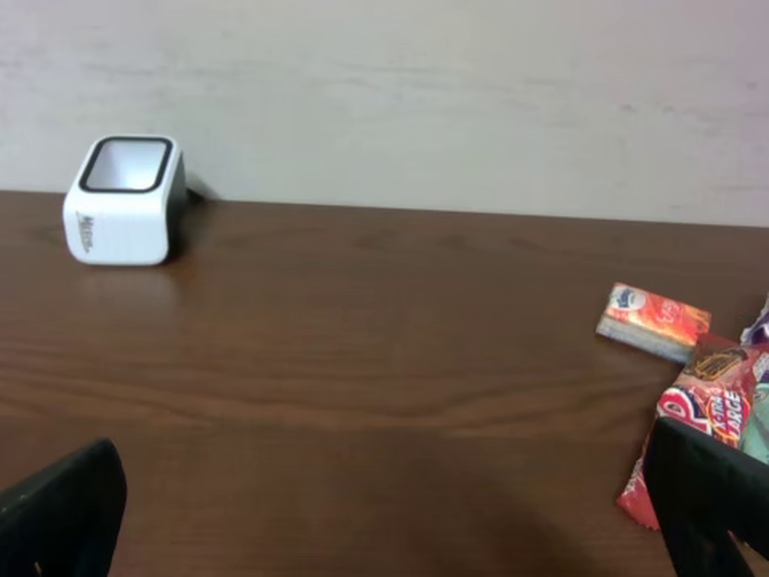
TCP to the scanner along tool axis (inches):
13.7
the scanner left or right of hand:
left
